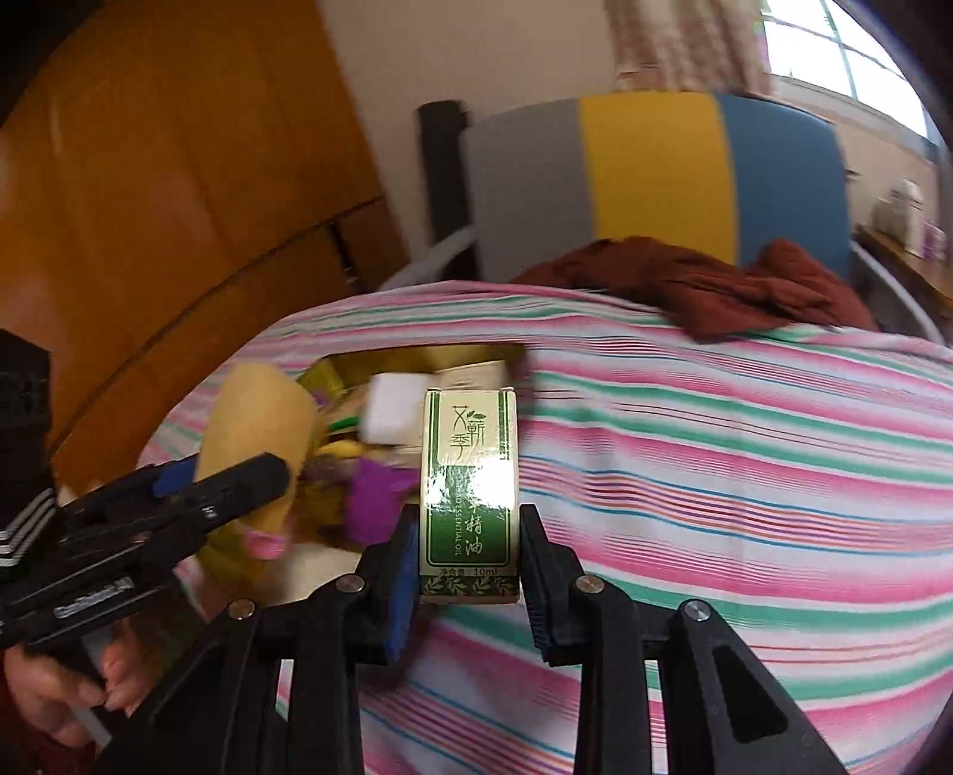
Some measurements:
Operator: I need the length of the box at (468, 467). Tell me briefly.
Robot: around 0.069 metres
Operator: Jaw opening for the box at (468, 467)? Tell me briefly.
Robot: The box at (468, 467): about 0.030 metres.
Operator: Depth of the box at (468, 467) from the viewer? Tell me briefly.
Robot: The box at (468, 467) sits about 0.115 metres away.
Operator: Please compute the straight-line distance between the striped bedcover at (775, 477) and the box at (468, 467). Tell me briefly.
Robot: The distance is about 0.240 metres.
